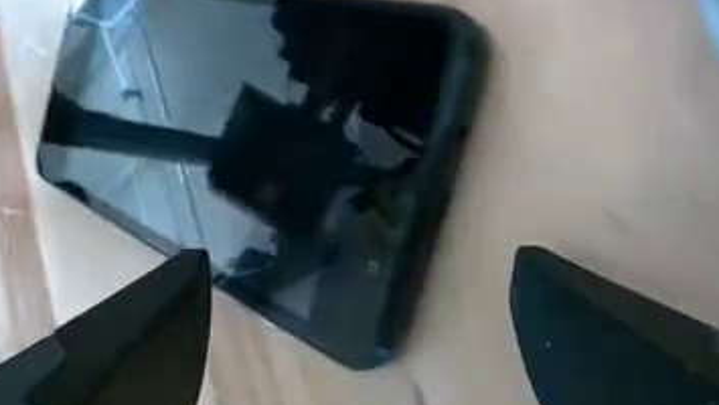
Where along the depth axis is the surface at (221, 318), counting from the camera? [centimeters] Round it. 16 centimeters
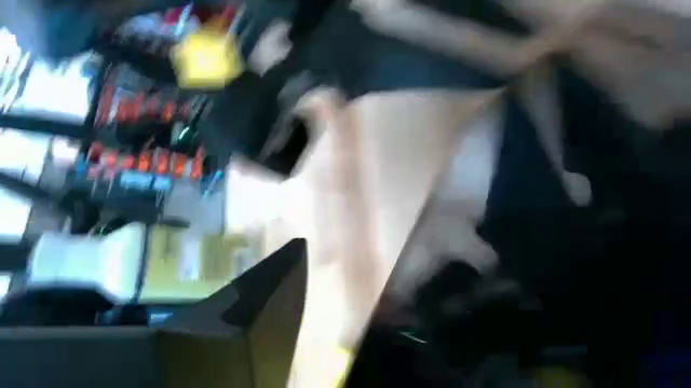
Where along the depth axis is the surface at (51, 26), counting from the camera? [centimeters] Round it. 15 centimeters
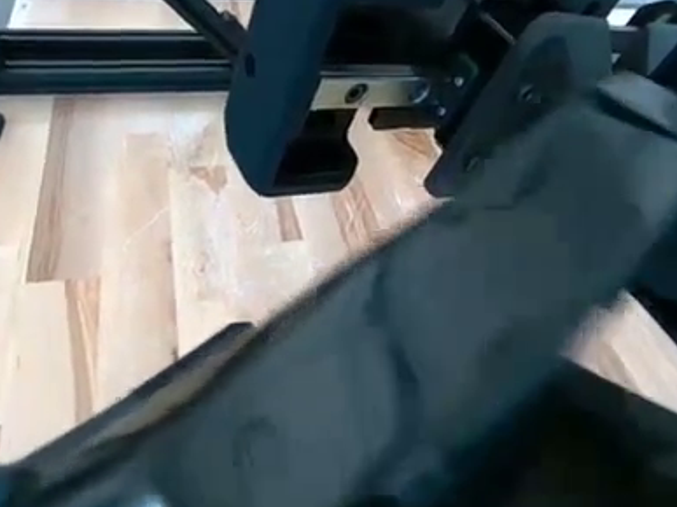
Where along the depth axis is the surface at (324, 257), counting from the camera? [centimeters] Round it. 39 centimeters
